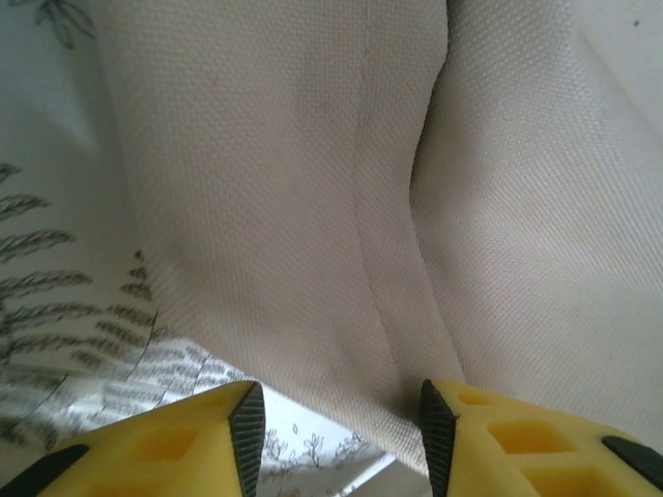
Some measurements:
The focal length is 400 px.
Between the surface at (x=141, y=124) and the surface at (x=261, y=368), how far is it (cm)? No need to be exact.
Around 5 centimetres.
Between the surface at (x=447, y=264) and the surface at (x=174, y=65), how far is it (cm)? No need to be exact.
Around 8 centimetres.
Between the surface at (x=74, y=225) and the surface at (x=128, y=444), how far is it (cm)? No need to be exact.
Around 4 centimetres.
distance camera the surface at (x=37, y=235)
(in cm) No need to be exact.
Around 7 centimetres.
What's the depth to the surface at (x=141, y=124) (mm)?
Around 63 millimetres.
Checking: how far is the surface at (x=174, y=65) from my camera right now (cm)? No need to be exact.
Around 6 centimetres.
